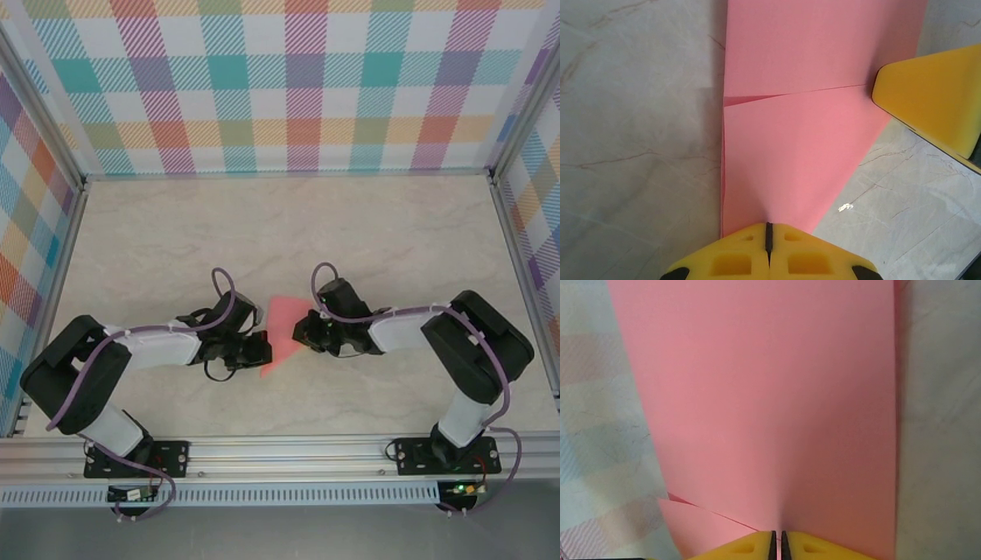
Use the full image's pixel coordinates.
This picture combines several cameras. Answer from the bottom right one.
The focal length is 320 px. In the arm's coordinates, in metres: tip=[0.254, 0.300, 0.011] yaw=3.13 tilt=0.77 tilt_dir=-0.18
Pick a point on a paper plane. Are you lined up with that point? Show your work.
Paper plane: at (779, 376)
Where the gripper would land if lowered vertically: (784, 544)
Gap right in the image ≈ 0.001 m
Gap up in the image ≈ 0.050 m
Image right, in the arm's axes = (cos(yaw), sin(yaw)) = (cos(3.13), sin(3.13)) = (-1.000, 0.012)
Image up, in the arm's axes = (-sin(yaw), cos(yaw)) = (-0.012, -1.000)
Move = gap right * image right + gap up * image up = 0.001 * (-1.000, 0.012) + 0.050 * (-0.012, -1.000) = (-0.002, -0.050) m
New position = tip + move = (0.254, 0.300) + (-0.002, -0.050) = (0.252, 0.250) m
Distance to move = sqrt((-0.002)^2 + (-0.050)^2) = 0.050 m
Lined up (within 0.02 m)? 0.050 >= 0.02, so no
